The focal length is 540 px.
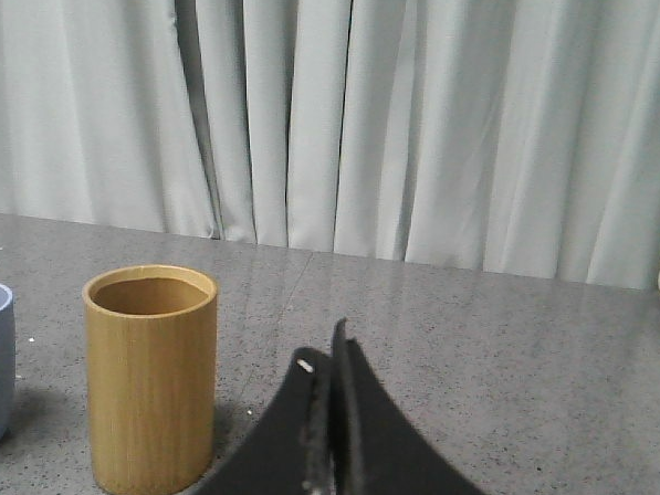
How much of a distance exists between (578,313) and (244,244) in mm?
466

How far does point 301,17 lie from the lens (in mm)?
729

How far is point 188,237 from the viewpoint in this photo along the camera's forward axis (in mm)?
837

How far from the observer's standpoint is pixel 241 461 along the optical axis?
0.07 metres

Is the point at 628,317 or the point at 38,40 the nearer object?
the point at 628,317

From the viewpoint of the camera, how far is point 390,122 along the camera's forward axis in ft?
2.54

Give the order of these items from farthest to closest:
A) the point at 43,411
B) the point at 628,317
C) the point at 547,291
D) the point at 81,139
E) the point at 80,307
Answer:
the point at 81,139, the point at 547,291, the point at 628,317, the point at 80,307, the point at 43,411

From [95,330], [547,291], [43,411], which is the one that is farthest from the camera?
[547,291]

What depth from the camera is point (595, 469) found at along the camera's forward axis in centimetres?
41.6

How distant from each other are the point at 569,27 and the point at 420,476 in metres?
0.74

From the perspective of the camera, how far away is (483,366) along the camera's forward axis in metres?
0.54

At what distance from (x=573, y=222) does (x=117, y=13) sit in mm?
698

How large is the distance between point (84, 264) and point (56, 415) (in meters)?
0.32

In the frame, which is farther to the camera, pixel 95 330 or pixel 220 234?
pixel 220 234

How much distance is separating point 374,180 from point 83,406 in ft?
1.64

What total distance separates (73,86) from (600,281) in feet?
2.65

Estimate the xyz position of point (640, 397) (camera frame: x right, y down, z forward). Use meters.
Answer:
(0.287, 0.138, 0.518)

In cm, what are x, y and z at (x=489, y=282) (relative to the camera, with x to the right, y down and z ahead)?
(22.1, 4.8, 76.4)

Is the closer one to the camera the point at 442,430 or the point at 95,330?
the point at 95,330

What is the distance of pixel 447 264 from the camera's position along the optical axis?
81.3 cm

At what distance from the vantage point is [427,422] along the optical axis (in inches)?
17.80

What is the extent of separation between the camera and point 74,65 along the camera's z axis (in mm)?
773

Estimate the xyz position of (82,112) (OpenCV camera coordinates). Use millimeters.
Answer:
(-366, -200, 799)
